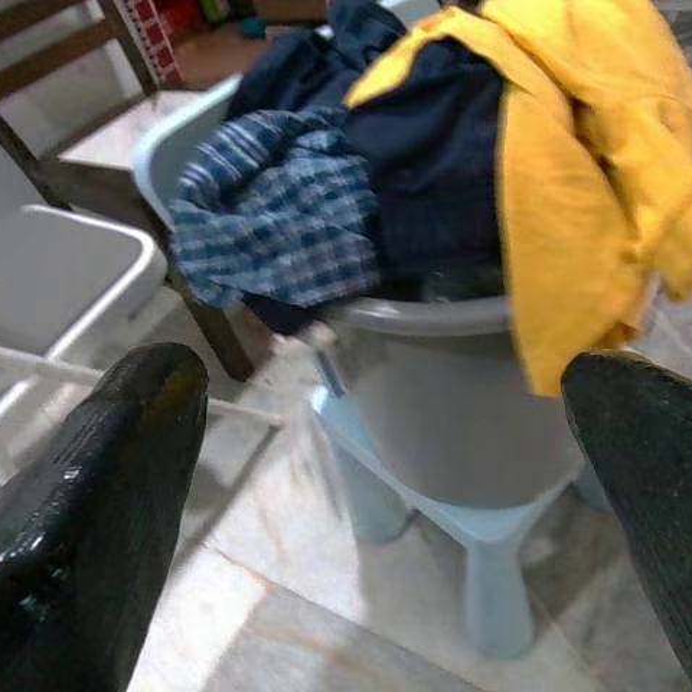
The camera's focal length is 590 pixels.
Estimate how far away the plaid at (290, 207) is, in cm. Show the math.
Physical size ≈ 12.3 cm
Edges: (173, 213), (376, 204)
Size in pixels = √((376 - 173)² + (213 - 204)²) = 203 px
Distance = focal length × physical size / size in pixels = 590 × 12.3 / 203 = 35.7 cm
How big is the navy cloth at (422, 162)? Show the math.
Physical size ≈ 14.1 cm
Edges: (420, 275), (425, 47)
Size in pixels = √((425 - 420)² + (275 - 47)²) = 228 px
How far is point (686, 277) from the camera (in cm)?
28.4
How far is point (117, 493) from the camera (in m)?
0.066
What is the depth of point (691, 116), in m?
0.305
